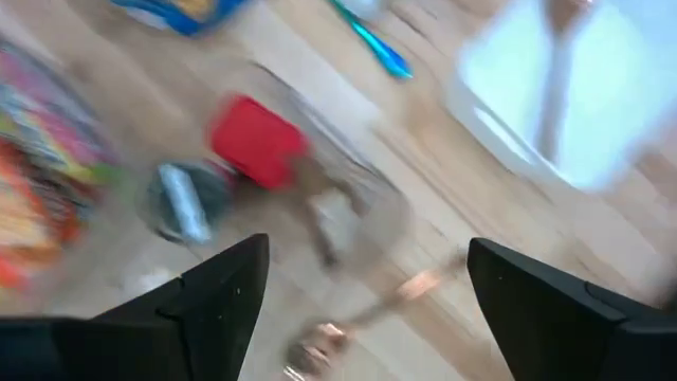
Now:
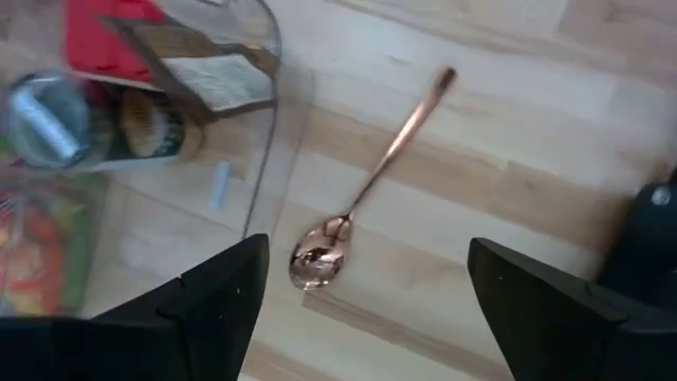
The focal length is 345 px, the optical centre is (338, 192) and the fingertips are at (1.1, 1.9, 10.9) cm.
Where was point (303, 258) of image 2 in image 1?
[302, 349]
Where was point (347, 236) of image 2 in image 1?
[344, 347]
